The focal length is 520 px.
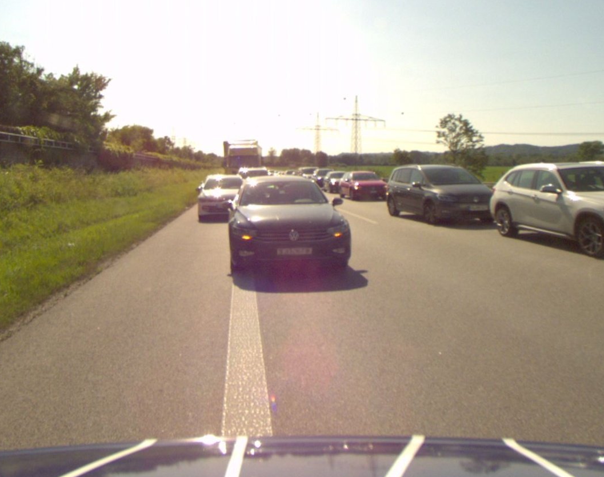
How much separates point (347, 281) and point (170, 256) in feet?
13.3

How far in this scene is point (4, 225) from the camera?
38.2 ft

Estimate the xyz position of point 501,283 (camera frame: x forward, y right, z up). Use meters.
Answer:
(7.80, 2.74, -0.58)

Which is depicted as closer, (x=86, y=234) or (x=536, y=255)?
(x=536, y=255)

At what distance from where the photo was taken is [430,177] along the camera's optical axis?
17.6 meters

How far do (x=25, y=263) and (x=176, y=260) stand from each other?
9.13 ft

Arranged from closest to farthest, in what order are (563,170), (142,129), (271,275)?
(271,275), (563,170), (142,129)

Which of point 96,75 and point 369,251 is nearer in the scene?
point 369,251

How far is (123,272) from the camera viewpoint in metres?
8.78

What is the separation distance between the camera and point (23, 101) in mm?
20933

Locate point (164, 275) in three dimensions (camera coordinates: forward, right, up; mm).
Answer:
(8406, -2275, -593)

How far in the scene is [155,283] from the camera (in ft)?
25.6

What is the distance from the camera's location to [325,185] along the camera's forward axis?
37236 mm

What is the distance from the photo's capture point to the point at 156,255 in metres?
10.4

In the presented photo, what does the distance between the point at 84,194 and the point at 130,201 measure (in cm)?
457

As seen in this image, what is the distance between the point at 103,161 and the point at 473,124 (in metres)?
50.7

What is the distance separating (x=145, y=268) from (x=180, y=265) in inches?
25.3

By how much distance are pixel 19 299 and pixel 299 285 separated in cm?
373

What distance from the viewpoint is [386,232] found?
13.8 metres

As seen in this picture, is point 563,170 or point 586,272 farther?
point 563,170

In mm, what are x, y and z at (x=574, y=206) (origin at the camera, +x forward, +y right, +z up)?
(9380, 4514, 596)

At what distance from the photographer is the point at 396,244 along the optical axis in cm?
1170

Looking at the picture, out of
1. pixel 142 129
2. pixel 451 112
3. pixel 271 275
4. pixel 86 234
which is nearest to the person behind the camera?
pixel 271 275
